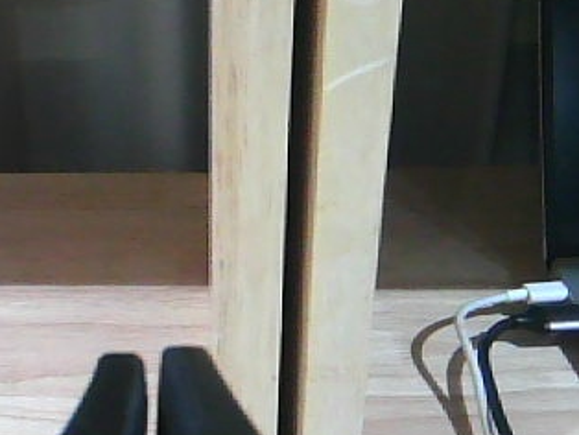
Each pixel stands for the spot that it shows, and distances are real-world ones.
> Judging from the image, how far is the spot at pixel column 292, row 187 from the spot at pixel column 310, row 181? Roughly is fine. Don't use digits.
one centimetre
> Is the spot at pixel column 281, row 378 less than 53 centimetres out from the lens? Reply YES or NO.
YES
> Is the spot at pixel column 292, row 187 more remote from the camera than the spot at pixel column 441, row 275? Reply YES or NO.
NO
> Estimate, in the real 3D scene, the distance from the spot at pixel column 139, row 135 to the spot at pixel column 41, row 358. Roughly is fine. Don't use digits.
twenty-eight centimetres
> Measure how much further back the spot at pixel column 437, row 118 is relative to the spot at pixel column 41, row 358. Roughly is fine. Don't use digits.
twenty-five centimetres
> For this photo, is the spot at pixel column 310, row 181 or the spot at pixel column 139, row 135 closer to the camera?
the spot at pixel column 310, row 181
